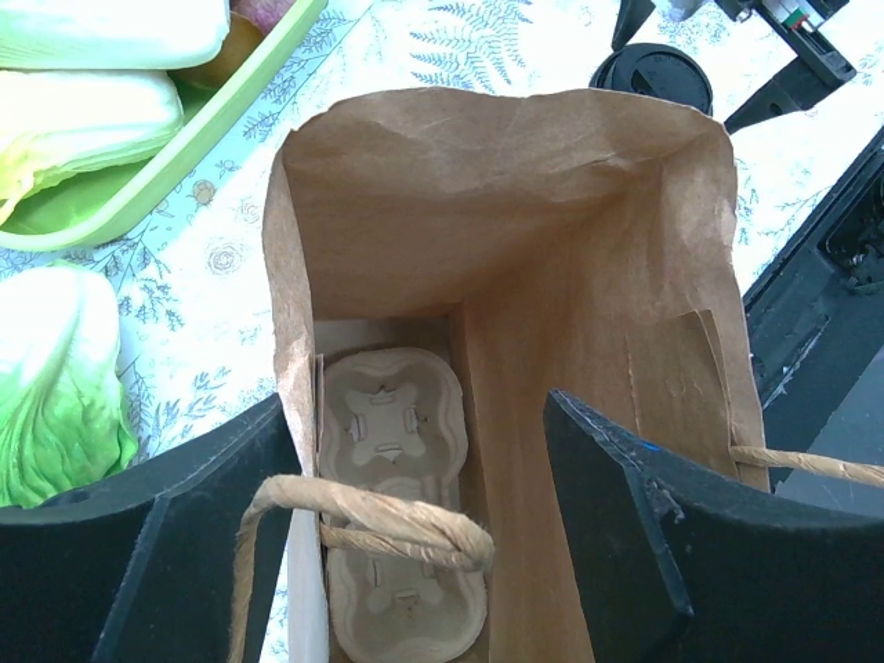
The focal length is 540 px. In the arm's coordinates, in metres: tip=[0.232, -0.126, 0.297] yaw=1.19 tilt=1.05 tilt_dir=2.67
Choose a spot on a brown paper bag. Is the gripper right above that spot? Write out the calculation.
Brown paper bag: pixel (602, 321)
Going straight down, the gripper lands at: (372, 417)
Offset right in the picture ≈ 0.065 m
Offset up in the picture ≈ 0.029 m
Picture right, in the arm's axes = (cos(yaw), sin(yaw)) = (cos(1.19), sin(1.19)) = (0.372, 0.928)
Picture up, in the arm's axes = (-sin(yaw), cos(yaw)) = (-0.928, 0.372)
Move = offset right × picture right + offset up × picture up = 0.065 × (0.372, 0.928) + 0.029 × (-0.928, 0.372) = (-0.003, 0.071) m
Target = tip + move = (0.232, -0.126) + (-0.003, 0.071) = (0.229, -0.055) m
Distance to move = √((-0.003)² + 0.071²) = 0.071 m
Lined up (within 0.02 m)? 0.071 ≥ 0.02, so no
